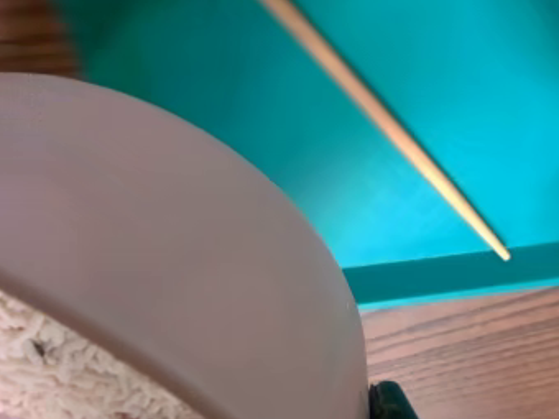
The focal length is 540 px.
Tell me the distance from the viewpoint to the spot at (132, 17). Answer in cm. 19.9 cm
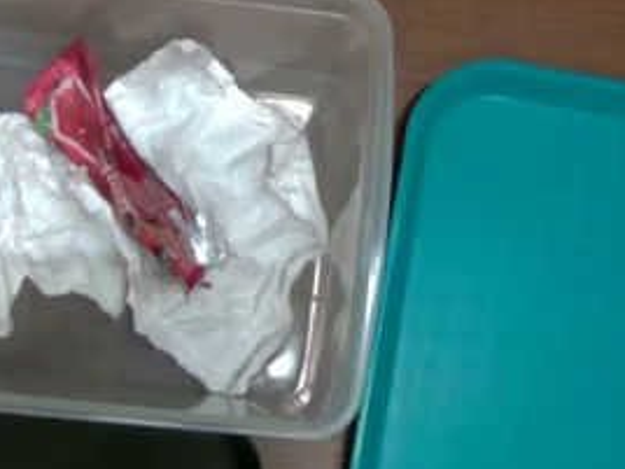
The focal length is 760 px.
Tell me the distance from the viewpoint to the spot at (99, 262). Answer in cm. 37.3 cm
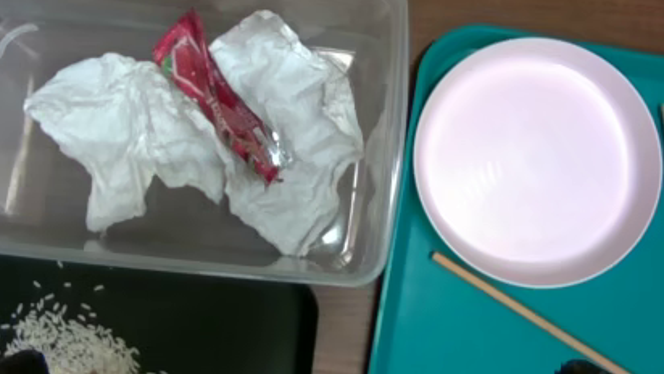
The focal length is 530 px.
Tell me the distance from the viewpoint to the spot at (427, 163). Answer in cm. 40.5 cm
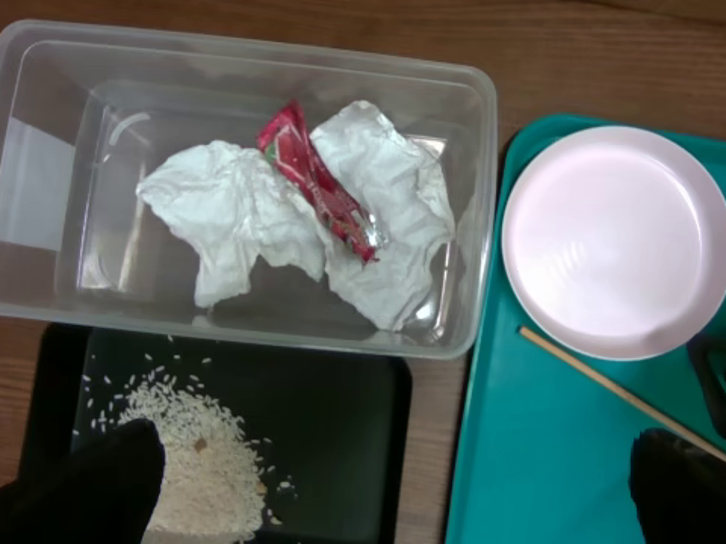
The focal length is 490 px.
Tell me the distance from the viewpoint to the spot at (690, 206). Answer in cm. 39.0 cm
